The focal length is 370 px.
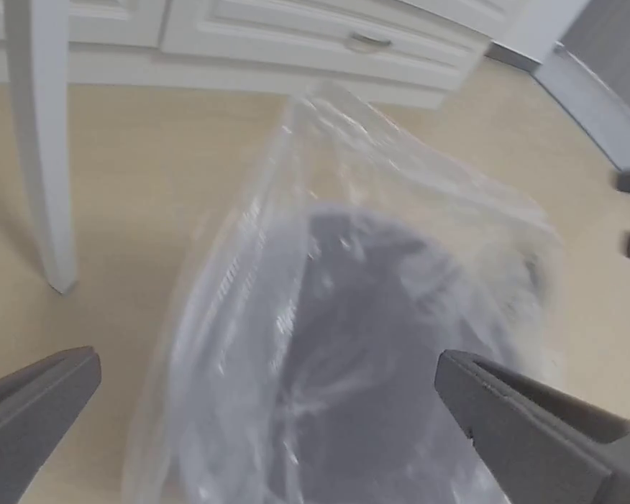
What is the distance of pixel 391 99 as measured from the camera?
870 mm

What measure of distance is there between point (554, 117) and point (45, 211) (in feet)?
7.195

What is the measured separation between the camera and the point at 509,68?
6.210 feet

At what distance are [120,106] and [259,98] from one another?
270mm

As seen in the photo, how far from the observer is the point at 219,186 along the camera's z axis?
0.517 meters

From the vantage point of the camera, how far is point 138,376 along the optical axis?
34.5 centimetres

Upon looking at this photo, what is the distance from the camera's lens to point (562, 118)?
5.946 feet

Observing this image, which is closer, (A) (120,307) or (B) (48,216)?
(B) (48,216)

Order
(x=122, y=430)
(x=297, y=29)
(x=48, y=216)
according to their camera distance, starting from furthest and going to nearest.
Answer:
(x=297, y=29), (x=122, y=430), (x=48, y=216)

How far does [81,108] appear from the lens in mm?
465

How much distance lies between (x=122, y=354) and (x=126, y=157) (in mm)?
273

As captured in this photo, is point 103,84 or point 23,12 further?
point 103,84

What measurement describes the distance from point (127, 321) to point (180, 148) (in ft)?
0.908

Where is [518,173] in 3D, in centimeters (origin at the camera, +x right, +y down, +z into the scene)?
(60.8, -20.9, 103.3)

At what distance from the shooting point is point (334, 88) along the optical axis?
29.47 inches

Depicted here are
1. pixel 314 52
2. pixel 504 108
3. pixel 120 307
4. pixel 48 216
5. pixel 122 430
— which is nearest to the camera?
pixel 48 216

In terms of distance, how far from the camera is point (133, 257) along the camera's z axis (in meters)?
0.404

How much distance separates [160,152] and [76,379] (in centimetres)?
48.2

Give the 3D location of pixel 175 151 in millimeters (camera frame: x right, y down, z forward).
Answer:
(-206, -145, 510)

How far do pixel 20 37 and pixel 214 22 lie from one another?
44.2 cm

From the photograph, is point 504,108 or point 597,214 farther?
point 504,108

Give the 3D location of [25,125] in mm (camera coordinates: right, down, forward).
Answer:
(-170, -68, 170)

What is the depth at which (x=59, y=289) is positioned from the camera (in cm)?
33.2
